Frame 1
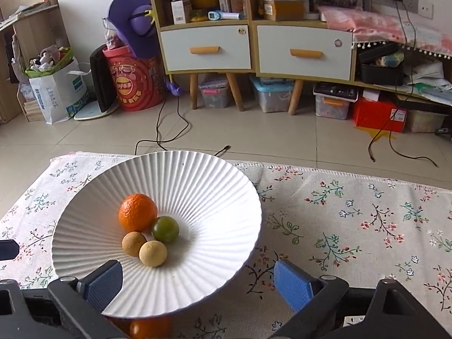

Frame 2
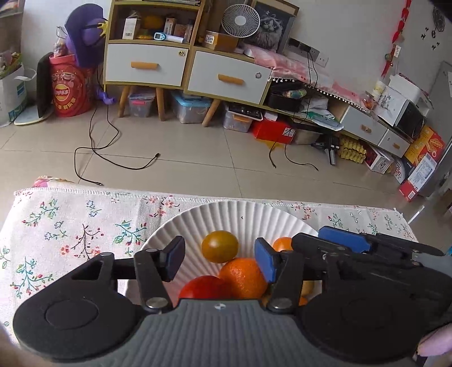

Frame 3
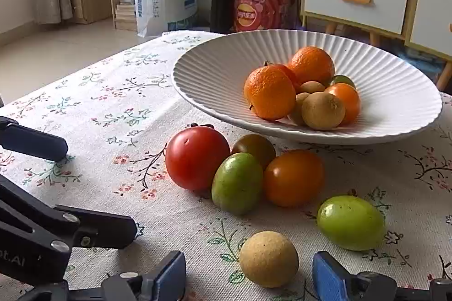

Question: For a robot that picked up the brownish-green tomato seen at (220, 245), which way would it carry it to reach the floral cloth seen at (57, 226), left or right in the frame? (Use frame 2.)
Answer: left

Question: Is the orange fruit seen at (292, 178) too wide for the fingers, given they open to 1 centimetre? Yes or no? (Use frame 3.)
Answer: yes

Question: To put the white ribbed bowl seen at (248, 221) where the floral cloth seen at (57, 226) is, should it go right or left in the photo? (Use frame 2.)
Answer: left

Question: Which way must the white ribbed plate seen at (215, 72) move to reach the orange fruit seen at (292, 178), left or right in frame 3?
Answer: right

